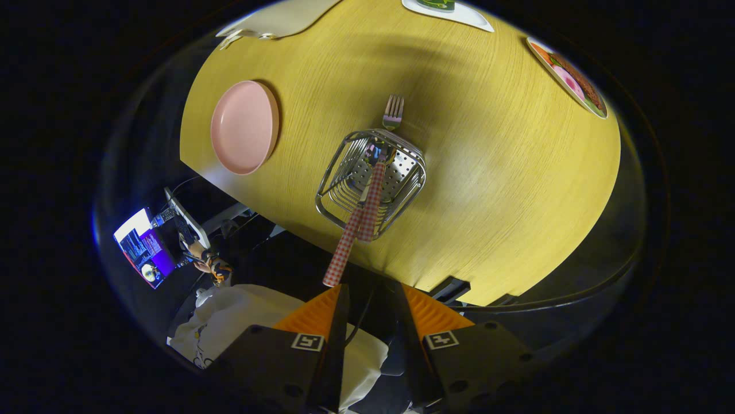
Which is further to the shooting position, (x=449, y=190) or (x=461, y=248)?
(x=461, y=248)

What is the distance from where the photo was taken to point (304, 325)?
0.078 meters

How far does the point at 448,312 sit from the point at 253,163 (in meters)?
0.383

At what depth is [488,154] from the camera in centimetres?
19.3

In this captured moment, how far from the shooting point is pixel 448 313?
3.52 inches

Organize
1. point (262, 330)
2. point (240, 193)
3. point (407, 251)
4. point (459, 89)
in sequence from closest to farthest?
1. point (262, 330)
2. point (459, 89)
3. point (407, 251)
4. point (240, 193)

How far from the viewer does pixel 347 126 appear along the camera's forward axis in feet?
0.736

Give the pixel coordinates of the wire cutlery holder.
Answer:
(394, 175)

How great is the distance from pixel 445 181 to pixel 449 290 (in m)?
0.253

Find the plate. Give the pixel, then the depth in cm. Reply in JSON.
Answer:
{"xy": [244, 127], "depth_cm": 25.8}

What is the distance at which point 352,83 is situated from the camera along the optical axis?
18.8 centimetres

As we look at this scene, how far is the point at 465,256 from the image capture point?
28.4 cm

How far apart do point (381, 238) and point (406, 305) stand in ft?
0.678

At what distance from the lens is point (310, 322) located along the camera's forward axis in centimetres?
8.2

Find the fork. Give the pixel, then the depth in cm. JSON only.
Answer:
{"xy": [393, 112], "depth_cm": 18.9}

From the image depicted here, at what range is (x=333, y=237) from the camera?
1.125 ft

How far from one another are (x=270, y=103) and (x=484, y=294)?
571mm

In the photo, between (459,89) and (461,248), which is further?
(461,248)

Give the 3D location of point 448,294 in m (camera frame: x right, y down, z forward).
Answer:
(0.159, 0.188, 0.337)

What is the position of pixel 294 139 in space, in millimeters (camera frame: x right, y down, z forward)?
(-119, -134, 253)
